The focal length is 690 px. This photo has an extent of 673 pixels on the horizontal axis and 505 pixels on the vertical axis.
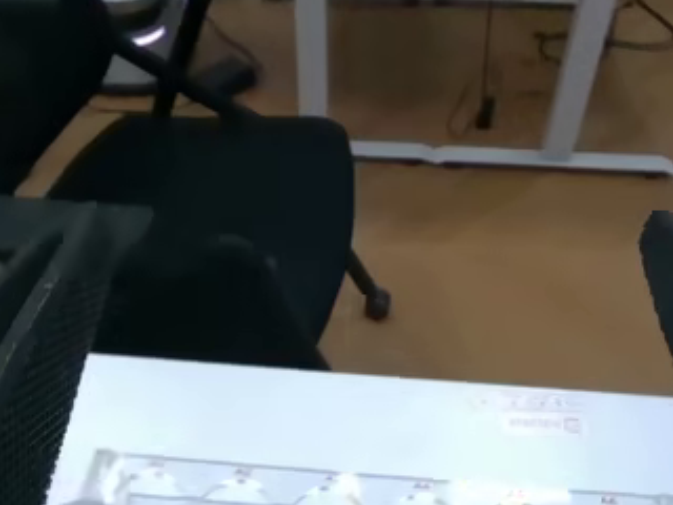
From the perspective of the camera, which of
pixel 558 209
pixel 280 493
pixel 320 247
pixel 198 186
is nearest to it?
pixel 280 493

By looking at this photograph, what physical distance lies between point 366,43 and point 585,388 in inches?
53.79

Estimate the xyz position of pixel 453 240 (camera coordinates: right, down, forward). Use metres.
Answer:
(0.253, -0.025, 1.488)

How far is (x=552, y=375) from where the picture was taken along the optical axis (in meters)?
1.224

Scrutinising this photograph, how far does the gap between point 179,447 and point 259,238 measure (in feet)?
1.775

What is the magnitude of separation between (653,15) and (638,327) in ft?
4.558

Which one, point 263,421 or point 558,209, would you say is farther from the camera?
point 558,209

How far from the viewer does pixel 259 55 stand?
2164 mm

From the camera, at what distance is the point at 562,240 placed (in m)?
1.490

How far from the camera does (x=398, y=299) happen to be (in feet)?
4.448

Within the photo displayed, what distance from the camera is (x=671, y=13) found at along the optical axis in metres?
2.260

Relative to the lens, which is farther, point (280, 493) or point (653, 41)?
point (653, 41)

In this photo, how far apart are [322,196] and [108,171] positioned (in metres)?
0.322

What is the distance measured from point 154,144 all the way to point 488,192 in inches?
33.47

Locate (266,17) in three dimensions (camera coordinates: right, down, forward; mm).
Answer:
(-242, -805, 2350)

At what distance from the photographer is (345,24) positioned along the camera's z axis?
2266mm

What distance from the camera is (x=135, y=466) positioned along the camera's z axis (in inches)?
14.04

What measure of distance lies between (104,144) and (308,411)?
80.0cm

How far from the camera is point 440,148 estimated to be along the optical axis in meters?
1.705

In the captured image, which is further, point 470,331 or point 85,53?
point 470,331

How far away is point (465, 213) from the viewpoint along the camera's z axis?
1.559 metres

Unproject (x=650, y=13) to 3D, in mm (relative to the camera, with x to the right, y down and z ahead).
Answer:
(1037, -786, 2263)

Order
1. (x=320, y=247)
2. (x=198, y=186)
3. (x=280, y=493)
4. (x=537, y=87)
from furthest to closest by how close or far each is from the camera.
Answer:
(x=537, y=87), (x=198, y=186), (x=320, y=247), (x=280, y=493)
